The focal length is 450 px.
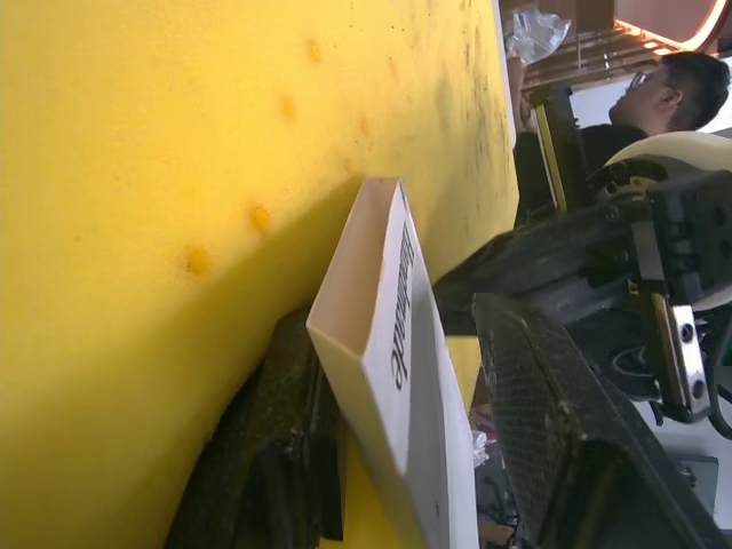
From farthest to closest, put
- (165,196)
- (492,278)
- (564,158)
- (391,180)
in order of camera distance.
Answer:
(564,158) → (492,278) → (391,180) → (165,196)

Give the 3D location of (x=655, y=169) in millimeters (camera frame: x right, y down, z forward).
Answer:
(91, -33, 141)

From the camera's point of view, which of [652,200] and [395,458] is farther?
[652,200]

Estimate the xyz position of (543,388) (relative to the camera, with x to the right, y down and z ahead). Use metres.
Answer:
(0.026, 0.016, 0.065)

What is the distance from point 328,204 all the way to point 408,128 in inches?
2.47

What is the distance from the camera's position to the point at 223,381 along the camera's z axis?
0.218 ft

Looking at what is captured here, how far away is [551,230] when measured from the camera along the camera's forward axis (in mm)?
133

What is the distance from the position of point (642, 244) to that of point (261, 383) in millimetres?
125

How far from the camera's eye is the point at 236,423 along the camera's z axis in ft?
0.202

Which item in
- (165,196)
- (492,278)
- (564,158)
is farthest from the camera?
(564,158)

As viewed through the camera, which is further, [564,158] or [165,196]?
[564,158]

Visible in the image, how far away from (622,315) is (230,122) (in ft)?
0.463

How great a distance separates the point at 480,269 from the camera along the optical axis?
0.416 ft

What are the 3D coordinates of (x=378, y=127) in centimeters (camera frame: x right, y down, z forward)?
(0.3, -4.1, 12.5)

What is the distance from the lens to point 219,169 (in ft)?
0.227

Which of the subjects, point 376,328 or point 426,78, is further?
point 426,78

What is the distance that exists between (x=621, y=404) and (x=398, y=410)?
3.1 centimetres

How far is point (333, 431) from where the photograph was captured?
0.060 m

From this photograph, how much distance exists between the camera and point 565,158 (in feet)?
0.537

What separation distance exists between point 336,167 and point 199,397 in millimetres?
59

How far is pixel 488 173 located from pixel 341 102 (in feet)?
0.597

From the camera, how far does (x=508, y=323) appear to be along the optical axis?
0.080 m

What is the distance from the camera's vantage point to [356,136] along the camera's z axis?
111mm
